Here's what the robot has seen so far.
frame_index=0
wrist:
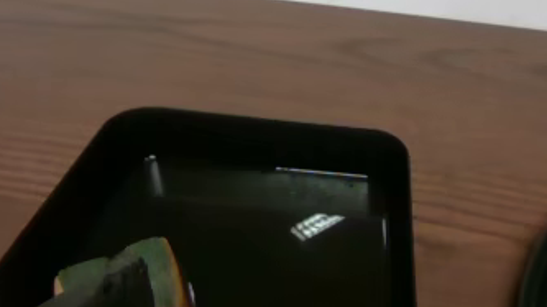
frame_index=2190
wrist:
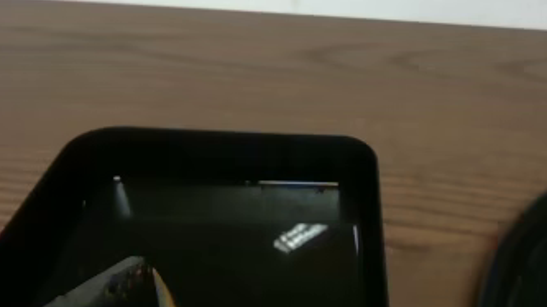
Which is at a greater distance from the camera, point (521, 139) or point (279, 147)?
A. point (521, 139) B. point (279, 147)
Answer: A. point (521, 139)
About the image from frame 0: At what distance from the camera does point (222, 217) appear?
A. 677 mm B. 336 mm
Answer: B. 336 mm
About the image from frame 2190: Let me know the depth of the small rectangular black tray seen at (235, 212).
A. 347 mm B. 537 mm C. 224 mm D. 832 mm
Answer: A. 347 mm
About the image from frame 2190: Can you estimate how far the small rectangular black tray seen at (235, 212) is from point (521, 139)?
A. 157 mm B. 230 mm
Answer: B. 230 mm
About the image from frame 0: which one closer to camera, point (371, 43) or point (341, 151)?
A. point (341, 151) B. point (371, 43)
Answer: A. point (341, 151)
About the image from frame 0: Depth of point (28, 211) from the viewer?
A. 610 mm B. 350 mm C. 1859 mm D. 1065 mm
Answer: B. 350 mm
